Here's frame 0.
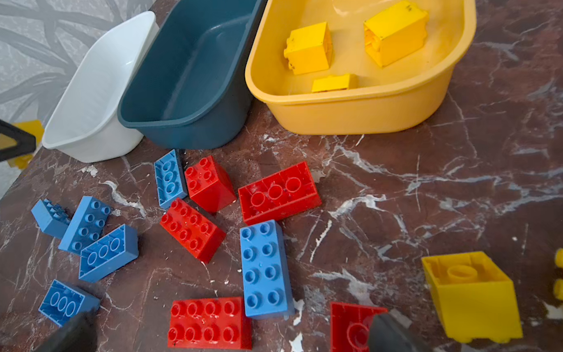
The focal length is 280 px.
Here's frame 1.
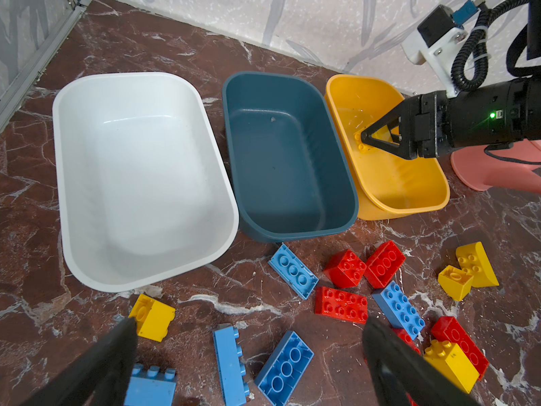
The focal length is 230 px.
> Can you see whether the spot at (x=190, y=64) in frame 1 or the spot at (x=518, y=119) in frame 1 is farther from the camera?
spot at (x=190, y=64) in frame 1
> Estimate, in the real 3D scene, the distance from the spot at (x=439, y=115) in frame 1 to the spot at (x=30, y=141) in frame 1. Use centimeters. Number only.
49.3
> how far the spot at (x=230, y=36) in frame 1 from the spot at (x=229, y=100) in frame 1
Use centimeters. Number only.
23.8
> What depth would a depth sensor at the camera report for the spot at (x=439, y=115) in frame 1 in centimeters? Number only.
26.8
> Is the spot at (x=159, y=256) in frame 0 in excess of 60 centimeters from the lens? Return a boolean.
False
